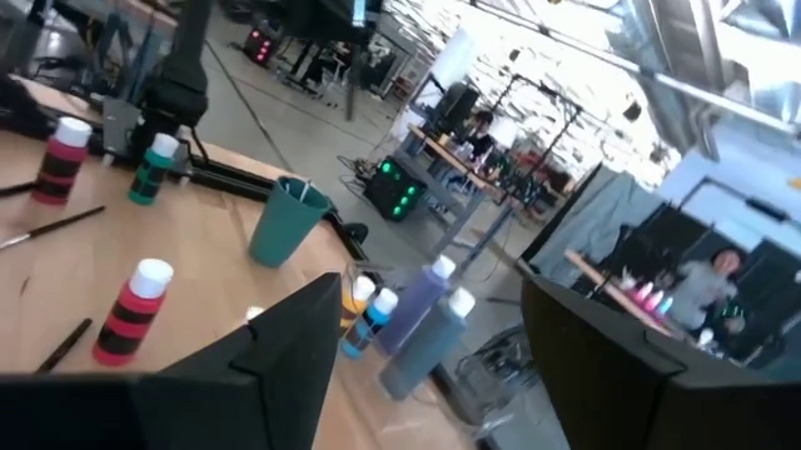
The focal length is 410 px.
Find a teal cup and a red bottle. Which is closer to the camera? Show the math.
Teal cup: at (290, 218), depth ≈ 57.4 cm
Red bottle: at (68, 151), depth ≈ 44.1 cm
Depths: 44.1 < 57.4
Answer: red bottle
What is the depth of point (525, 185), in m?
3.69
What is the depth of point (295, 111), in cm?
513.9
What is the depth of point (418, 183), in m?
3.83
